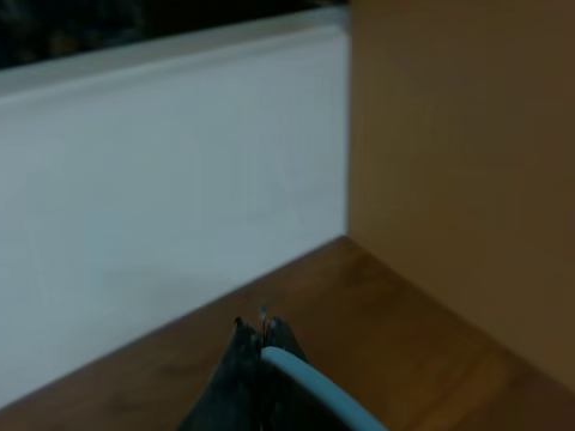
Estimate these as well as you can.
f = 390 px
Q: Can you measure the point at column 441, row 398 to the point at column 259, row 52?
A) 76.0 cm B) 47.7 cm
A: B
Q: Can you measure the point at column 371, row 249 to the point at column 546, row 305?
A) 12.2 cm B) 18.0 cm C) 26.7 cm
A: C
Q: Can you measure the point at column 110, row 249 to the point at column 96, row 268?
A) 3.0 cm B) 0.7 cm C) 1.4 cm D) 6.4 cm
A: A
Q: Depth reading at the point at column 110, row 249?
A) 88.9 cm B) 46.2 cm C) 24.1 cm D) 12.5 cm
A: B
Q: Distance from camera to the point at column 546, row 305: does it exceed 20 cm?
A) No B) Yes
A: B
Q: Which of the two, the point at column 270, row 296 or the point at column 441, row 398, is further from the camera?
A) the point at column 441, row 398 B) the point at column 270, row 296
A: B
